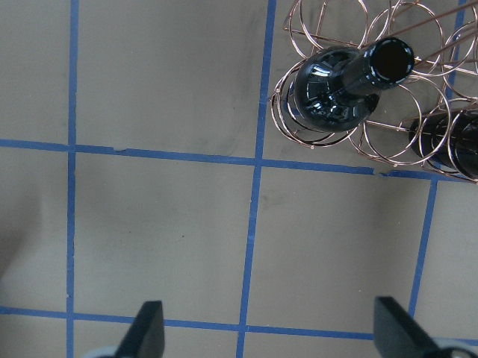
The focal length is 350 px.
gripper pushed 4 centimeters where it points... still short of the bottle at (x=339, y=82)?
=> yes
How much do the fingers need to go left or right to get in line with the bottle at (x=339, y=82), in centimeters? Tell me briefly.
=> It's 6.0 centimeters right.
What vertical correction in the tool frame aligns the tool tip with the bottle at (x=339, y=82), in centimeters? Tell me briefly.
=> 12.0 centimeters up relative to the gripper axis.
